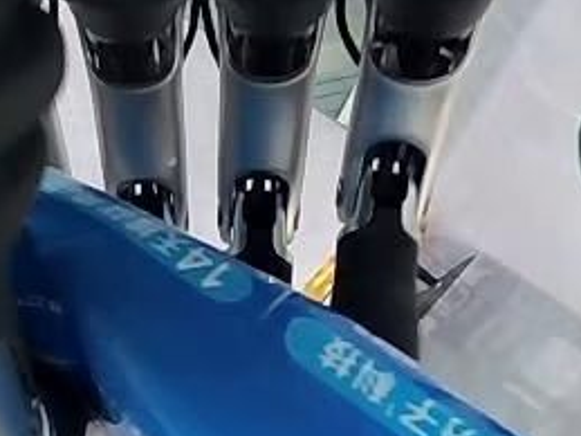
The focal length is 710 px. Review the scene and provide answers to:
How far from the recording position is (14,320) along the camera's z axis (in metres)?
0.097

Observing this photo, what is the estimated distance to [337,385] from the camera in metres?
0.084

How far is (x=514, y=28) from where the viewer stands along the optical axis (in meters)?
0.466

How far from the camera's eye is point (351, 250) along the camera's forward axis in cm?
14.2

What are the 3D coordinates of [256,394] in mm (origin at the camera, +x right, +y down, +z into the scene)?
(-4, 22, 86)

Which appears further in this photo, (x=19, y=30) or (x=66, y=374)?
(x=66, y=374)

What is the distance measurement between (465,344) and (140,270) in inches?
17.15

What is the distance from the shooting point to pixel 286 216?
0.177 m

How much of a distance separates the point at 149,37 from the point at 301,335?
79 mm

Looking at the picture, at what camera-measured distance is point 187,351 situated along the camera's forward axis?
0.093 metres

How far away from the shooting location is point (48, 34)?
6.7cm

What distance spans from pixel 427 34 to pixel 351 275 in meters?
0.044

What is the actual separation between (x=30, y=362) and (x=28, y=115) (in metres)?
0.049

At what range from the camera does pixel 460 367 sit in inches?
20.02

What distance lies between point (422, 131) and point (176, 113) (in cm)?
5.4

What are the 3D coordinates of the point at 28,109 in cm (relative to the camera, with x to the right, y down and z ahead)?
(-2.5, -1.0, 6.8)

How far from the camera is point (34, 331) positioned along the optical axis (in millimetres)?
106

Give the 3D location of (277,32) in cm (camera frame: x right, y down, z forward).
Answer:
(-0.3, -3.6, 15.2)

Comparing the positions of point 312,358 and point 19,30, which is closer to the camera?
point 19,30

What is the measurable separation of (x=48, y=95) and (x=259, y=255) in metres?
0.107
